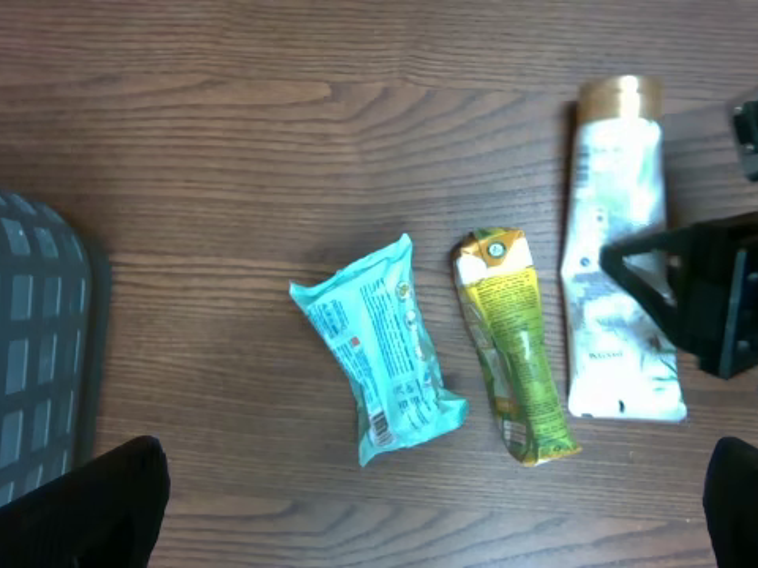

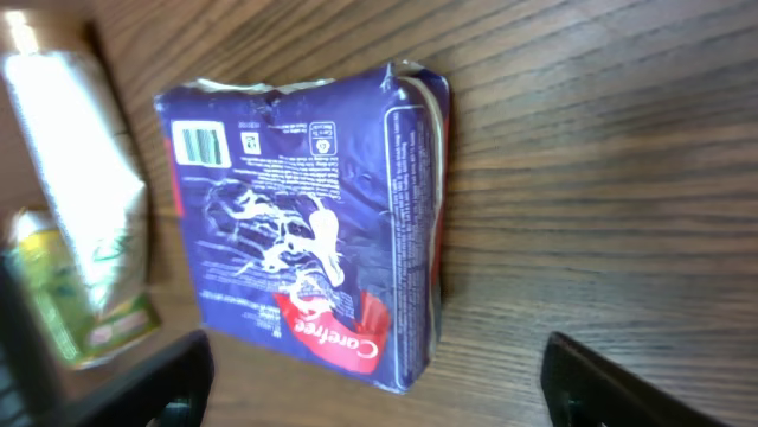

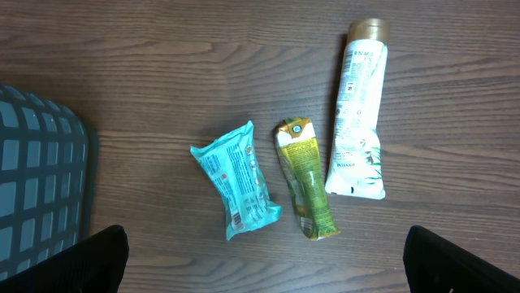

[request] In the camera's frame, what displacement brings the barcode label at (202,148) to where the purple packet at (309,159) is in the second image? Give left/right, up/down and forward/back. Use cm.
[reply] right 5 cm, down 1 cm, back 3 cm
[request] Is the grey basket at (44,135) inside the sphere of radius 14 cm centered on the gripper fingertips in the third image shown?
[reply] no
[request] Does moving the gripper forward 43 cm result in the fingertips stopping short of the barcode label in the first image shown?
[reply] no
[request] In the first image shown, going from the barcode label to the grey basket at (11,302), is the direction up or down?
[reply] up
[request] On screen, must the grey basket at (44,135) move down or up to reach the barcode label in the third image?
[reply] down
